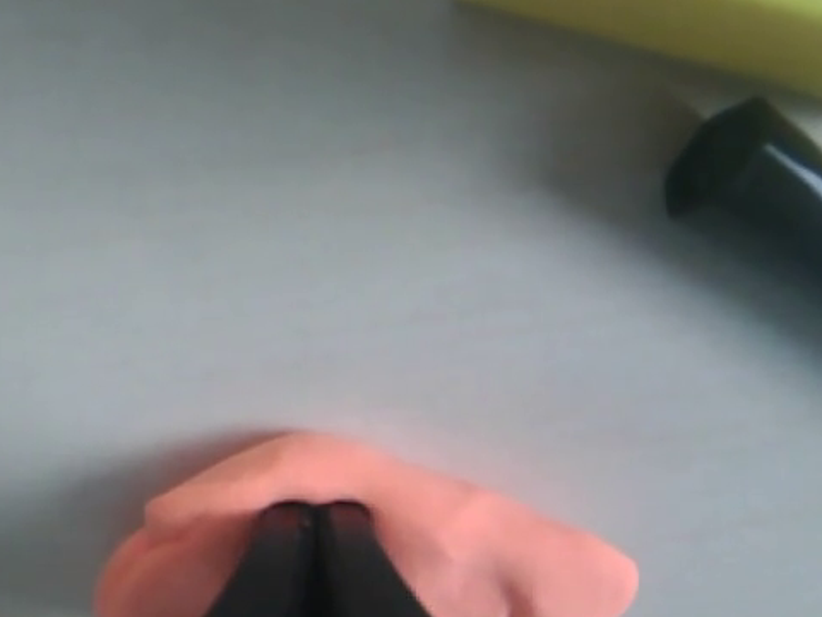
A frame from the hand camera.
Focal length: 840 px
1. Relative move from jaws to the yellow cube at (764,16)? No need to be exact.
right: 4cm, up: 7cm, back: 1cm
